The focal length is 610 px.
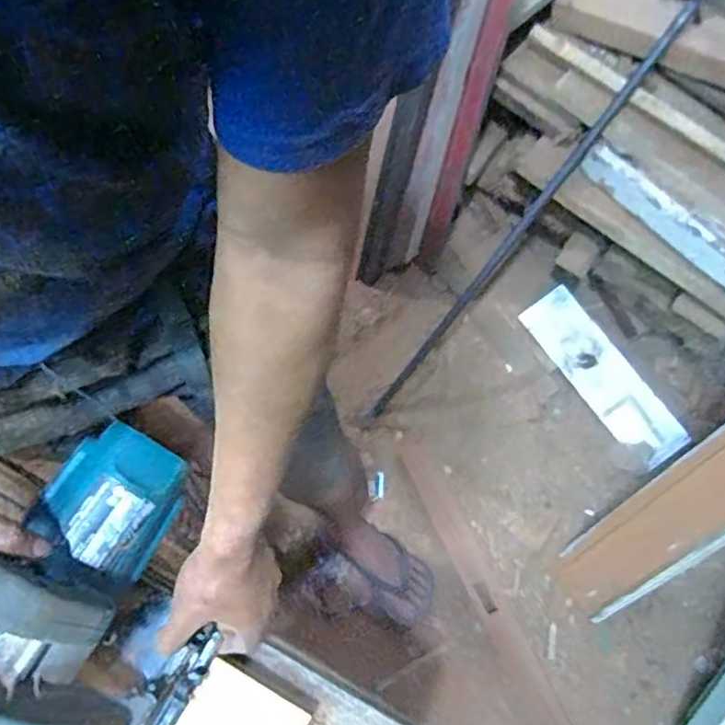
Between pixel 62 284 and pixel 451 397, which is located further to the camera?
pixel 451 397

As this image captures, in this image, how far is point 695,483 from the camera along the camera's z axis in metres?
0.999

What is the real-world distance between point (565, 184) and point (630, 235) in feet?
0.501

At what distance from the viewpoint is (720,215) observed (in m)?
1.015

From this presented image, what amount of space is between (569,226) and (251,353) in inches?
42.28

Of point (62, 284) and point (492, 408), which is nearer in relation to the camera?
point (62, 284)

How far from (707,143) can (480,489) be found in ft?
2.463

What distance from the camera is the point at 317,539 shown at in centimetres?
121.8

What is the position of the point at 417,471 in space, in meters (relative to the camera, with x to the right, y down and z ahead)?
(0.113, 0.225, 1.234)

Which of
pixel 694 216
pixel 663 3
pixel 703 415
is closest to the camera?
pixel 694 216

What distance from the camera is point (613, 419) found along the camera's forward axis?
1291 millimetres

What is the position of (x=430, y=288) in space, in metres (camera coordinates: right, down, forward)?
(0.161, -0.171, 1.446)

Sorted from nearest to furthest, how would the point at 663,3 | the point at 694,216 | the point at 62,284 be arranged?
the point at 62,284 → the point at 694,216 → the point at 663,3

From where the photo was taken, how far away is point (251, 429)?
1.392ft

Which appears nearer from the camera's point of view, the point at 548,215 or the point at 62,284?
the point at 62,284

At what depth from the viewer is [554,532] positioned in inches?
46.88

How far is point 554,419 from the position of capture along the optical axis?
1308 millimetres

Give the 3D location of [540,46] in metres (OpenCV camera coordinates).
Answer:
(0.324, -0.568, 1.128)

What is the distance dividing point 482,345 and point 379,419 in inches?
11.91

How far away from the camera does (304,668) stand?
0.575m

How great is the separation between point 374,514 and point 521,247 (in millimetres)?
692

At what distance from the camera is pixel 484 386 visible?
53.65 inches

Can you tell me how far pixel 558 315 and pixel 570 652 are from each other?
0.708m
